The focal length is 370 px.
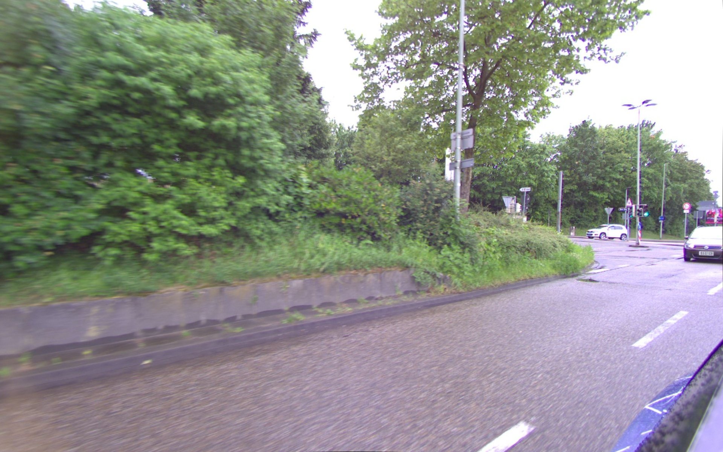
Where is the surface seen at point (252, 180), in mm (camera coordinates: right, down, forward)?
(-1685, -629, 6020)

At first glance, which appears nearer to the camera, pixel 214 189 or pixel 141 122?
pixel 141 122

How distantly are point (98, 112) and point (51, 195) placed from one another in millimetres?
1059

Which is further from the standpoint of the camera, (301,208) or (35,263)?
(301,208)

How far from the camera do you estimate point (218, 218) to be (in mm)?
5619

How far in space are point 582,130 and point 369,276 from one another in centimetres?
5651

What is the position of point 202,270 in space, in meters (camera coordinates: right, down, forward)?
(-2.16, 0.65, 5.24)

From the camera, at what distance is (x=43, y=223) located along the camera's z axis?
4.04m

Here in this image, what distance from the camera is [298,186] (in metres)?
7.61

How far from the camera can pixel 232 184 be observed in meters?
5.96

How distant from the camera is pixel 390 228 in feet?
27.7

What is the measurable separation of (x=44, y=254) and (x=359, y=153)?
8.09 meters

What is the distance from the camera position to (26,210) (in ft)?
13.0

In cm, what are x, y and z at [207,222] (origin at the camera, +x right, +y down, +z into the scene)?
(-226, 1, 565)

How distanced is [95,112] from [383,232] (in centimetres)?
514

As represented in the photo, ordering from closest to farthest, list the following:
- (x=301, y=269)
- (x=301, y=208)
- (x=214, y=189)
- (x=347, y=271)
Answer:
(x=214, y=189) < (x=301, y=269) < (x=347, y=271) < (x=301, y=208)

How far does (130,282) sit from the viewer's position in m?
4.45

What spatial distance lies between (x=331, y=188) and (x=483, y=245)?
4373mm

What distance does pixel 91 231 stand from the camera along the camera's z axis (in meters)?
4.89

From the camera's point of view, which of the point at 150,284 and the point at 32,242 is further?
the point at 150,284

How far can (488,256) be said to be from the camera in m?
9.69

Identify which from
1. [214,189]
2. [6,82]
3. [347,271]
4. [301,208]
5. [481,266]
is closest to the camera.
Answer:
[6,82]

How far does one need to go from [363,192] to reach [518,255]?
5.45 meters
